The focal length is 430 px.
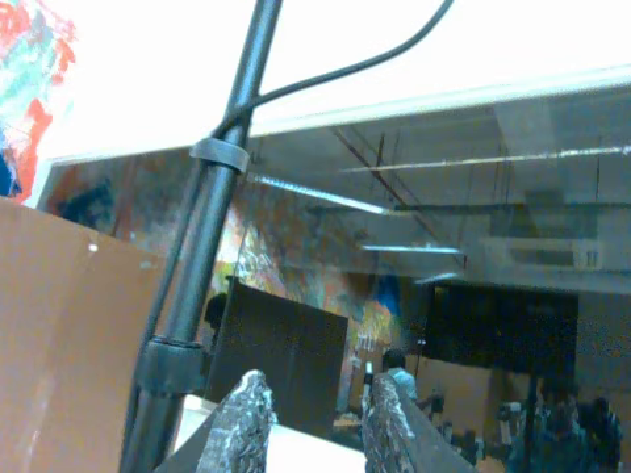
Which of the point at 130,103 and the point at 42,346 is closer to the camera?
the point at 42,346

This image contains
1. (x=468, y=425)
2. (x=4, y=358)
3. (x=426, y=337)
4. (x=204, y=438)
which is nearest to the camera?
(x=204, y=438)

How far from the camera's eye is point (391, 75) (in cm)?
123.5

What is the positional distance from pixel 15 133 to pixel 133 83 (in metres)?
0.686

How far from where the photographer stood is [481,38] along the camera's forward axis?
110.9 centimetres

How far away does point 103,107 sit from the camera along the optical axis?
85.13 inches

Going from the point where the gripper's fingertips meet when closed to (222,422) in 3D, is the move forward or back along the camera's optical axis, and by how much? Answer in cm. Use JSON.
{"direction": "back", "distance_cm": 2.7}

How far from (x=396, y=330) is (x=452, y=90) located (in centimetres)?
336.3

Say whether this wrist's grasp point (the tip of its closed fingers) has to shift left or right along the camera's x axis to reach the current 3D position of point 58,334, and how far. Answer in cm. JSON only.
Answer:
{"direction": "left", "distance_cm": 57.6}

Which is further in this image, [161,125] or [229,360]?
[161,125]

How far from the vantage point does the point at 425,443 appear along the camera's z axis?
0.203 ft

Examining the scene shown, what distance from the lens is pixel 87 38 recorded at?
2449mm

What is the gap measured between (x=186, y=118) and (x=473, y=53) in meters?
1.122

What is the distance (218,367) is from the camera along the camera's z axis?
4.340 ft

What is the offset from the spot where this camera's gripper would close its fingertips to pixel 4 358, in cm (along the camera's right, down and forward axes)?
(-63.7, 21.4, 78.1)

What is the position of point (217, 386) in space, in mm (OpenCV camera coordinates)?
(-299, 461, 1308)

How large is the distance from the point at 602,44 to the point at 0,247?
1375 millimetres

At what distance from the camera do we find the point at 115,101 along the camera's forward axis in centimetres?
210.8

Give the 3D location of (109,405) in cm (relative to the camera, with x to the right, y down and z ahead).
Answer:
(-50.3, 41.4, 104.6)

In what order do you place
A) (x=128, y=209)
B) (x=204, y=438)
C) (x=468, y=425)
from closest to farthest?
(x=204, y=438), (x=128, y=209), (x=468, y=425)

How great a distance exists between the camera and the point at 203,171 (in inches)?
10.16

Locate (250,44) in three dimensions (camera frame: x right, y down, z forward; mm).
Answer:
(-43, -127, 281)

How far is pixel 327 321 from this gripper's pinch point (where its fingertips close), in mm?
1772

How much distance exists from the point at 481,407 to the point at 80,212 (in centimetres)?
329.9

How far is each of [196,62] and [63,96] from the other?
103.2 centimetres

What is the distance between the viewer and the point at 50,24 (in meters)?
2.304

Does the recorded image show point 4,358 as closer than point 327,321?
Yes
